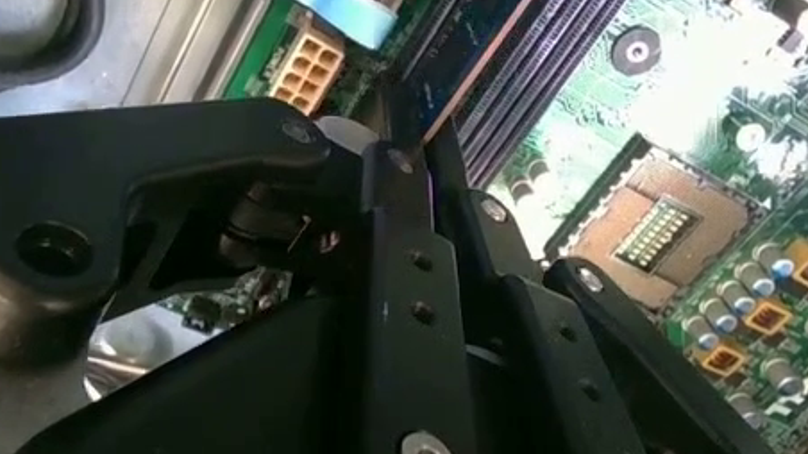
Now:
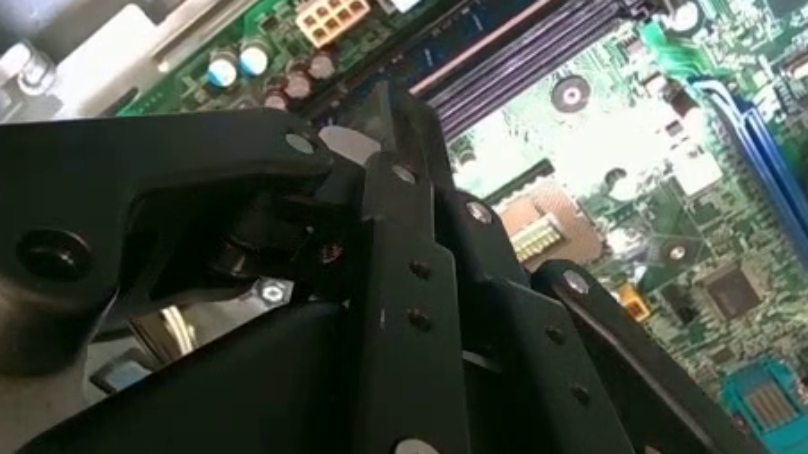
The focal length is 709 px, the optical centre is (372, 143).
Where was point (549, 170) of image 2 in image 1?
[644, 147]
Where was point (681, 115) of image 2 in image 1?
[794, 21]
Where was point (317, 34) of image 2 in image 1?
[299, 103]
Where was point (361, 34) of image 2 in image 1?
[355, 79]
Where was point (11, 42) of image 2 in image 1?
hidden
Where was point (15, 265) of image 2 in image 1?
on the gripper
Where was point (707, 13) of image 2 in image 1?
out of view
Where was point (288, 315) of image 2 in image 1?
on the gripper
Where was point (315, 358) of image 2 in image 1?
on the gripper
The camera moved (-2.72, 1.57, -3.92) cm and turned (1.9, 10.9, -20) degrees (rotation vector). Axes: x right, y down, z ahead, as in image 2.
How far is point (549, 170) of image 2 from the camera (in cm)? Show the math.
Match in image 1: (644, 147)
Lens distortion: small
Corrected for the turn = (644, 147) rotated by (-1.9, -10.9, 20) degrees = (481, 235)
Parallax in x = 481 - 549 = -68 px
Pixels from centre = 481 - 372 = 109 px
Depth = (focal length × move right - pixels from centre × move ahead) / parallax = (709 × (-2.72) - 109 × (-3.92)) / (-68) = (-1928.48 - (-427.28)) / (-68) = -1501.2 / (-68) = 22.1 cm
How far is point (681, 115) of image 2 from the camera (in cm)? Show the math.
Match in image 1: (794, 21)
Lens distortion: small
Corrected for the turn = (794, 21) rotated by (-1.9, -10.9, 20) degrees = (640, 170)
Parallax in y = 170 - 115 = 55 px
Pixels from centre = 170 - 143 = 27 px
Depth = (focal length × move down - pixels from centre × move ahead) / parallax = (709 × 1.57 - 27 × (-3.92)) / 55 = (1113.13 - (-105.84)) / 55 = 1218.97 / 55 = 22.2 cm
